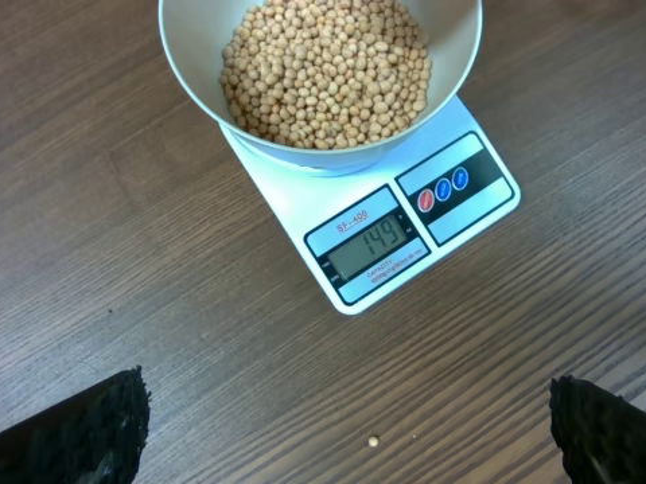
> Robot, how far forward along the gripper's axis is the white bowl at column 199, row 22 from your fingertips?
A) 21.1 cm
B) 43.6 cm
A) 21.1 cm
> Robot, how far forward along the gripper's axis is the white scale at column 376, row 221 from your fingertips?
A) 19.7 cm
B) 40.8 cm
A) 19.7 cm
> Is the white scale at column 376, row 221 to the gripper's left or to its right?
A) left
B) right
B) right
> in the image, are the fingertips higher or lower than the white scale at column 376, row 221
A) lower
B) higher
A) lower
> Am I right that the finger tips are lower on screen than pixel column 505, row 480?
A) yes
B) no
B) no
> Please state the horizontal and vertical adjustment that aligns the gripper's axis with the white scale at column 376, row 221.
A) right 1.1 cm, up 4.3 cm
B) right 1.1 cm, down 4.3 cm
B) right 1.1 cm, down 4.3 cm
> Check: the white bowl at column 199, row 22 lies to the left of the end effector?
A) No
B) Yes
B) Yes
